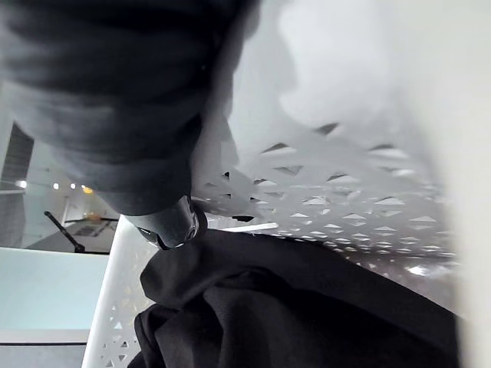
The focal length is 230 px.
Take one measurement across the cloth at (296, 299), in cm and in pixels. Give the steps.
Physical span ≈ 18.6 cm
Endpoints: (152, 299), (426, 299)
Span in pixels = 426 - 152 = 274 px
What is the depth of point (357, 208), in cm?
8.8
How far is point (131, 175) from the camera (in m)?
0.061
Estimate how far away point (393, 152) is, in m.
0.055
